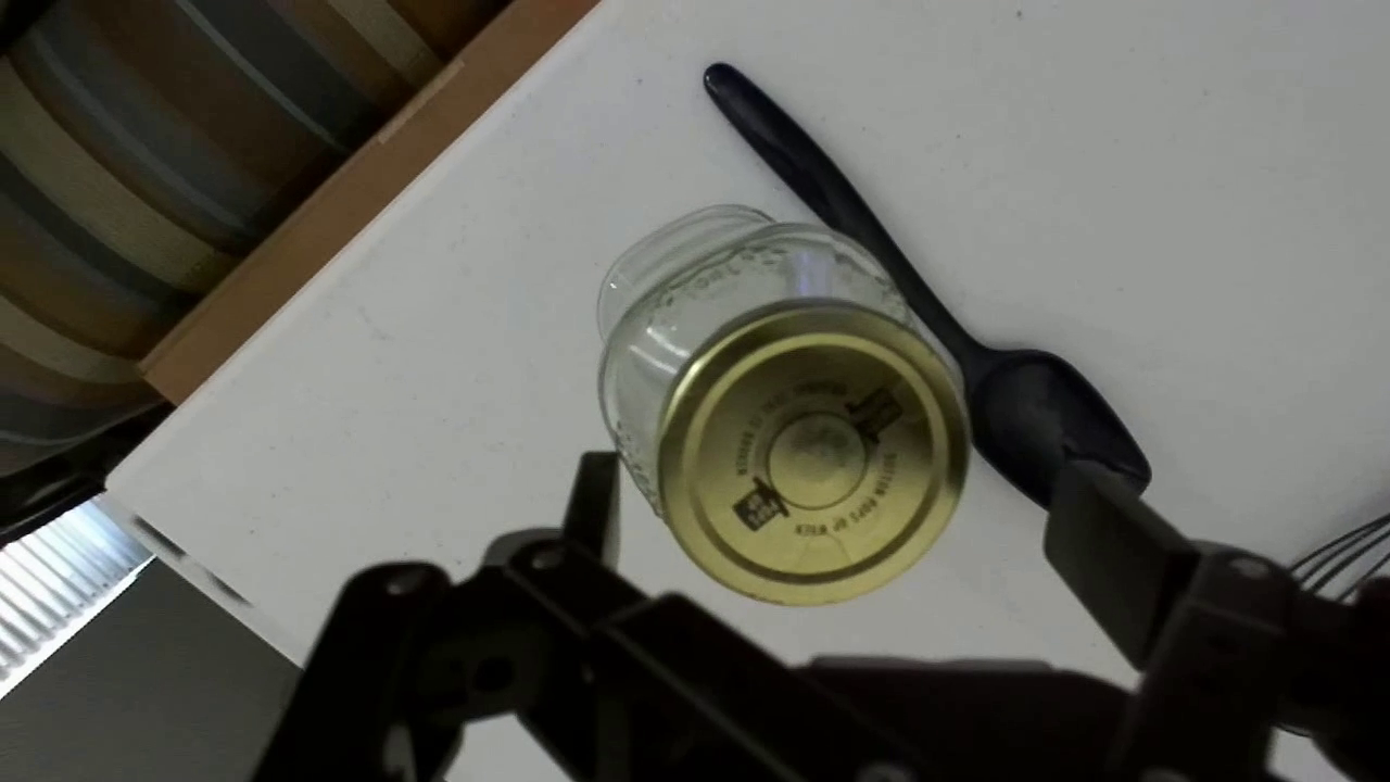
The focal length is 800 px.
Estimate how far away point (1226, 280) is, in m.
0.349
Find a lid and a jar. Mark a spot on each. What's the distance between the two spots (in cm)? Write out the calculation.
Lid: at (812, 454), depth ~ 16.5 cm
Jar: at (779, 392), depth ~ 16.2 cm
Offset across the image ~ 1.5 cm
Depth offset = 16.5 - 16.2 = 0.3 cm
Straight-line distance = sqrt(offset across the image**2 + depth offset**2) = sqrt(1.5**2 + 0.3**2) = 1.5 cm
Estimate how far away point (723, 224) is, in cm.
30.4
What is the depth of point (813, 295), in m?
0.174
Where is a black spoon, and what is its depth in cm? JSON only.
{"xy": [1045, 421], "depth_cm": 33.0}
